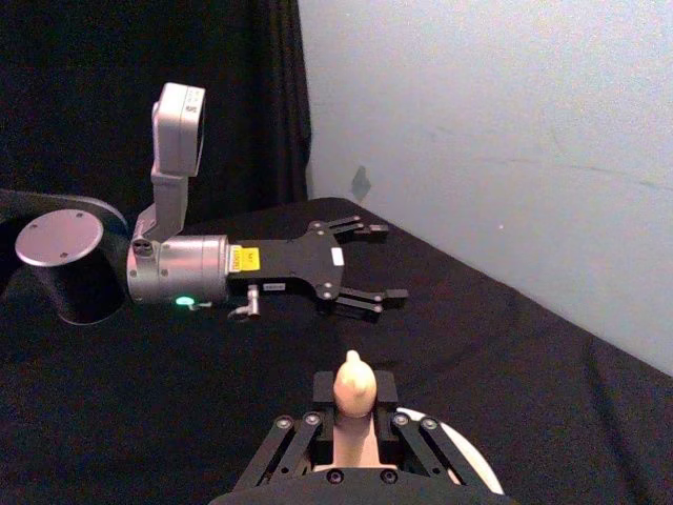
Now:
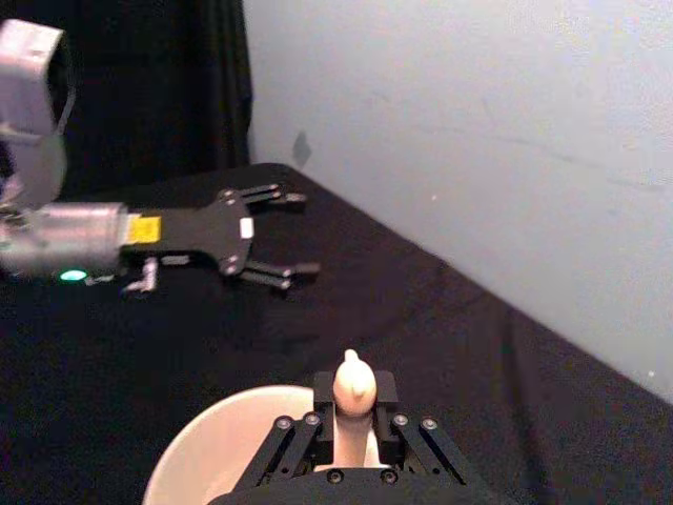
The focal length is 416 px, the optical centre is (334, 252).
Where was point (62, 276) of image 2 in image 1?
[177, 300]
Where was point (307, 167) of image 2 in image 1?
[366, 201]
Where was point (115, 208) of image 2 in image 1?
[222, 240]
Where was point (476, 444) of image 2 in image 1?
[572, 471]
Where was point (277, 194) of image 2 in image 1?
[360, 225]
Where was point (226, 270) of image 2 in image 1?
[323, 296]
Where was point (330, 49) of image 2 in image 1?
[392, 90]
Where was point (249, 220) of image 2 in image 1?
[339, 249]
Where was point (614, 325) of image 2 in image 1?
out of view
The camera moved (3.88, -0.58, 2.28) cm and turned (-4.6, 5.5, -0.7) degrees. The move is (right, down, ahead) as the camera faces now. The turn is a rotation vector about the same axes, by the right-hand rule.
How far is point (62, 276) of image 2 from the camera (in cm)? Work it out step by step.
Same point in image 1: (177, 300)
Lens distortion: small
Corrected for the turn = (177, 300) rotated by (4.6, -5.5, 0.7) degrees = (130, 265)
Shift in x = 130 − 62 = 68 px
Pixels from centre = 130 − 334 = -204 px
Depth = (focal length × move right − pixels from centre × move ahead) / shift = (416 × 3.88 − (-204) × 2.28) / 68 = (1614.08 − (-465.12)) / 68 = 2079.2 / 68 = 30.6 cm
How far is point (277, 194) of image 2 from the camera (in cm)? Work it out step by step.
Same point in image 1: (360, 225)
Lens distortion: small
Corrected for the turn = (360, 225) rotated by (4.6, -5.5, 0.7) degrees = (321, 191)
Shift in x = 321 − 277 = 44 px
Pixels from centre = 321 − 334 = -13 px
Depth = (focal length × move right − pixels from centre × move ahead) / shift = (416 × 3.88 − (-13) × 2.28) / 44 = (1614.08 − (-29.64)) / 44 = 1643.72 / 44 = 37.4 cm
